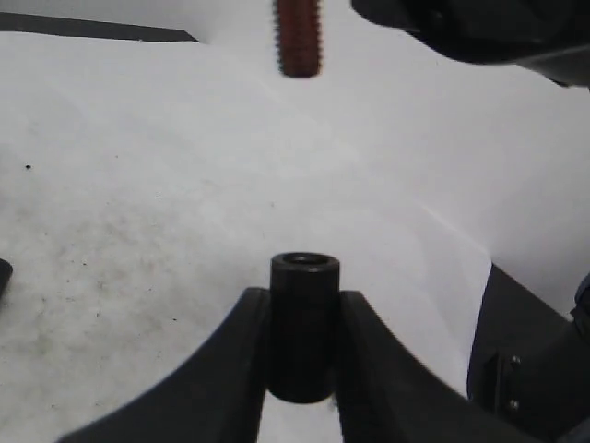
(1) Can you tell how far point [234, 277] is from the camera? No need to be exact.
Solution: 37 centimetres from the camera.
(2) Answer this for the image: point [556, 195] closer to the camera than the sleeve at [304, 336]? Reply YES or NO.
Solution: NO
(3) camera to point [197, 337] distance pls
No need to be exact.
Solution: Estimated at 31 centimetres.
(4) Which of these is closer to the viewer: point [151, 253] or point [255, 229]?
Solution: Point [151, 253], I think.
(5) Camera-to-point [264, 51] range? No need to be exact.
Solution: Its depth is about 78 centimetres.
